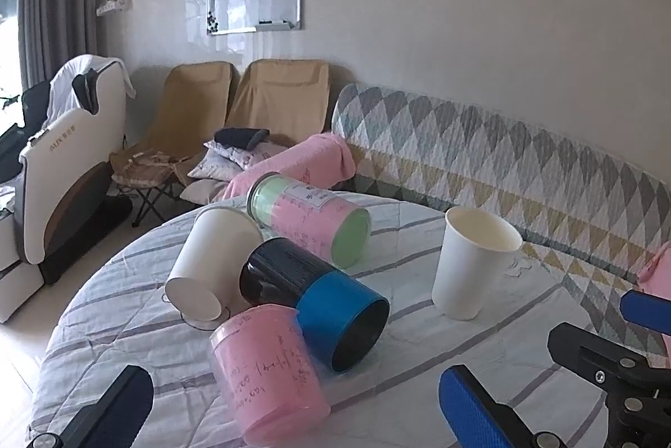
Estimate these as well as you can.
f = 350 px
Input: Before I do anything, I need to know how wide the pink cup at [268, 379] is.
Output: 54 millimetres
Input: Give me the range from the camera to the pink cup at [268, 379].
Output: 181 millimetres
